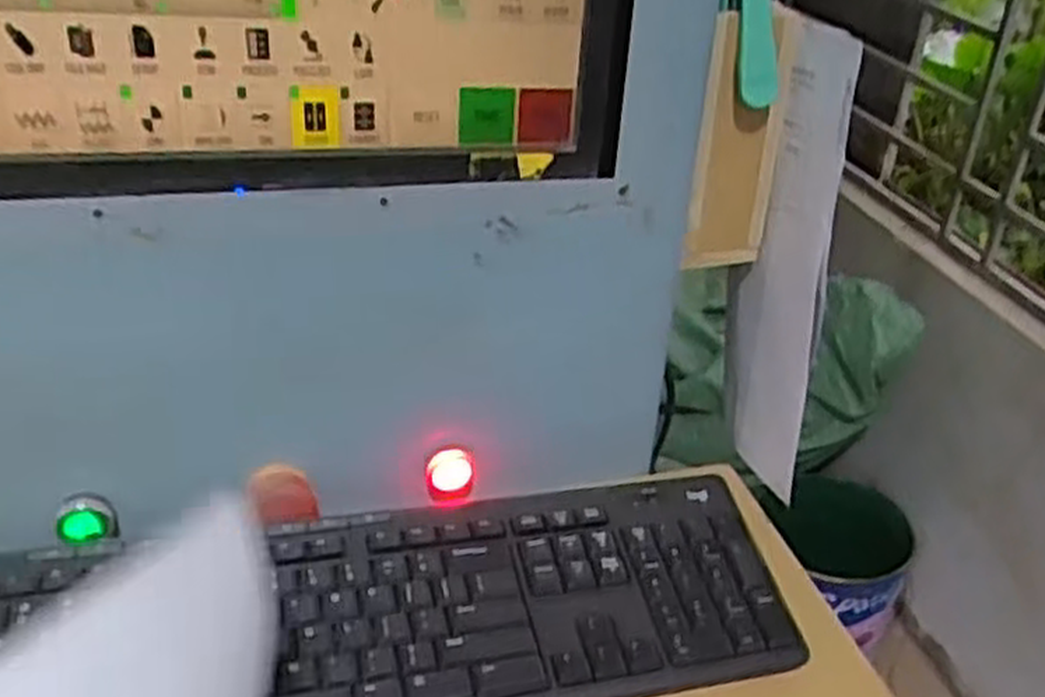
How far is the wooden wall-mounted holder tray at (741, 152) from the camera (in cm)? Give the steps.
Endpoints: (776, 5), (737, 264)
True size ≈ 15.5 cm
Size in the image = √((776 − 737)² + (264 − 5)²) = 262 px
Focal length ≈ 1020 px
Distance = focal length × true size ÷ size in the image = 1020 × 15.5 ÷ 262 = 60.3 cm
